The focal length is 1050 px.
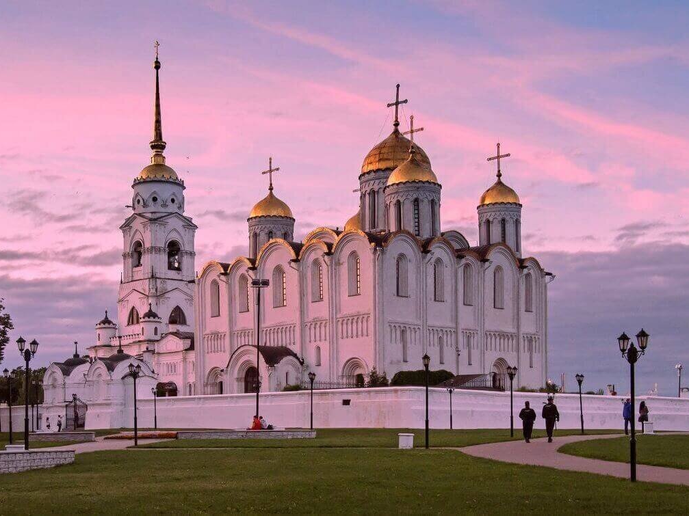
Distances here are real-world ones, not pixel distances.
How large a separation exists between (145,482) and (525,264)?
167ft

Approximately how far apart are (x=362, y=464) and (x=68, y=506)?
7.91 meters

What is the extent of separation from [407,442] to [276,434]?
8.05 m

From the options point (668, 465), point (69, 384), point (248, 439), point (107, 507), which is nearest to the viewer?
point (107, 507)

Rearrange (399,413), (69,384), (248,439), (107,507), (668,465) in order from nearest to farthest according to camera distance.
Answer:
(107,507), (668,465), (248,439), (399,413), (69,384)

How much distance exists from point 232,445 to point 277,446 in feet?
6.59

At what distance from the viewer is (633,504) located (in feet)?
54.2

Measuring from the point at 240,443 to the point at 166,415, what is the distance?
25.0m

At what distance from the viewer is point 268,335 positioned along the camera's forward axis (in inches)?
2577

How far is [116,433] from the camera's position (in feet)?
149

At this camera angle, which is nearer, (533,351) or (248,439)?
(248,439)

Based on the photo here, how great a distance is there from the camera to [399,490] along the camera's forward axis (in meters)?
18.6

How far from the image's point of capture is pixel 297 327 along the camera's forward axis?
2486 inches

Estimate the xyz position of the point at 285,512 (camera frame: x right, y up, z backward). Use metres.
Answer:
(-0.92, -3.99, -16.37)

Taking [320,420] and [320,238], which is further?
[320,238]

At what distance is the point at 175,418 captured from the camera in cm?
5677

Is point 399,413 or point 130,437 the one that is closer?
point 130,437

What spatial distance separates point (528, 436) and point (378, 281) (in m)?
27.5

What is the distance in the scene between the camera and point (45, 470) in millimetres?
24135

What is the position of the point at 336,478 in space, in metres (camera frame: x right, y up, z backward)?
(-0.16, -4.29, -20.38)

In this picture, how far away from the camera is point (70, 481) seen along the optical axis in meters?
21.0

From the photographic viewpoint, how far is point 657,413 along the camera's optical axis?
58.1m

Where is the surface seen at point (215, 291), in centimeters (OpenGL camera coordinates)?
(-878, -228, -7105)
